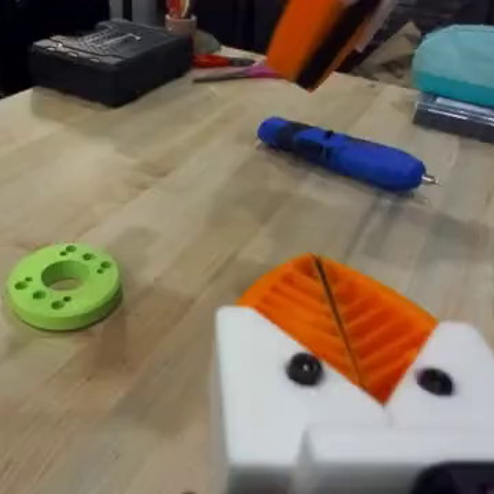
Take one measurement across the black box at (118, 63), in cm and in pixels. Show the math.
Real span ≈ 26.4 cm
Opposite edges: (30, 63), (191, 63)
Span in the image = 191 - 30 = 161 px
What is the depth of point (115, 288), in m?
0.398
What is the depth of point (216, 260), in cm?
46.3
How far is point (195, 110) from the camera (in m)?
0.742
